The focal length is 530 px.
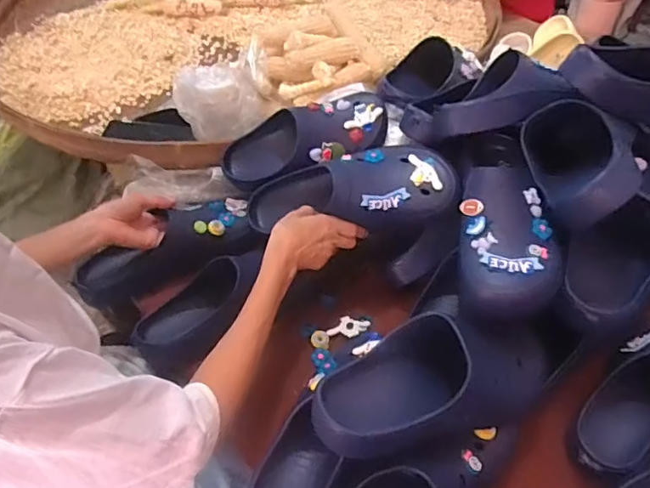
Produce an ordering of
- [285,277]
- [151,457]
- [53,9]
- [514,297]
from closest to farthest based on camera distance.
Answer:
[151,457]
[514,297]
[285,277]
[53,9]

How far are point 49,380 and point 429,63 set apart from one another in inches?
28.25

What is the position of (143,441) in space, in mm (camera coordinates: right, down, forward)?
(-146, 159, 431)

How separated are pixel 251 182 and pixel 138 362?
0.325 metres

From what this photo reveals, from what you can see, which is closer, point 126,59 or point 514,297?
point 514,297

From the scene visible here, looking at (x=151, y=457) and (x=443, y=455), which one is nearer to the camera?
(x=151, y=457)

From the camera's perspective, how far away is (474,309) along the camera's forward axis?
1.842ft

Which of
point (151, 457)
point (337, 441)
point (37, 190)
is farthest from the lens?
point (37, 190)

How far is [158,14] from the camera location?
1284 millimetres

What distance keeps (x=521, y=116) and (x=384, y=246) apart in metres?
0.249

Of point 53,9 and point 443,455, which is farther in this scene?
point 53,9

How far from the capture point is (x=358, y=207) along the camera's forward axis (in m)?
0.676

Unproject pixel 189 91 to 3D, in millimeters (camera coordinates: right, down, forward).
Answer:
(-223, -250, 876)

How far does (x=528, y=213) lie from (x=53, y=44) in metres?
1.136

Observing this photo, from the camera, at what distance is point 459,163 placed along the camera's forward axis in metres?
0.744

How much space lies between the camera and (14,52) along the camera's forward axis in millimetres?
1205

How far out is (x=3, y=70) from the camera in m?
1.148

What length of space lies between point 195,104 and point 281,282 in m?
0.415

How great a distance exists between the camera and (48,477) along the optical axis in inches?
15.68

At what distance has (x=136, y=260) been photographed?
2.640 feet

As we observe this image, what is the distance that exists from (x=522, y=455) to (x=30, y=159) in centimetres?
156.9

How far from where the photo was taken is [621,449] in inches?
22.47

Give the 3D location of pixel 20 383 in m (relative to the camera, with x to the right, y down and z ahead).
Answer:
(-0.194, 0.089, 0.343)
